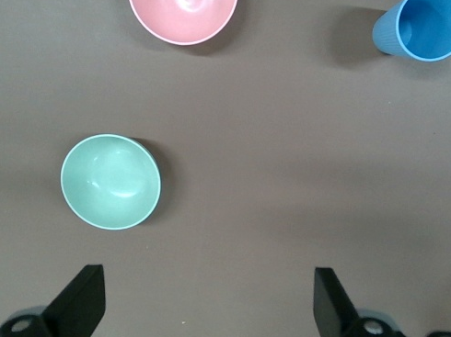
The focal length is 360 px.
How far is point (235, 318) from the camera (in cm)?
58.0
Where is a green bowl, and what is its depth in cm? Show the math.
Location: (110, 182)
Edge pixels: (61, 182), (160, 182)
Span in pixels = 160 − 61 = 99 px
True span ≈ 13.3 cm
Distance = focal length × true span ÷ span in pixels = 360 × 13.3 ÷ 99 = 48.4 cm
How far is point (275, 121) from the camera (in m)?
0.518
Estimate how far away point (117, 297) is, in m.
0.573
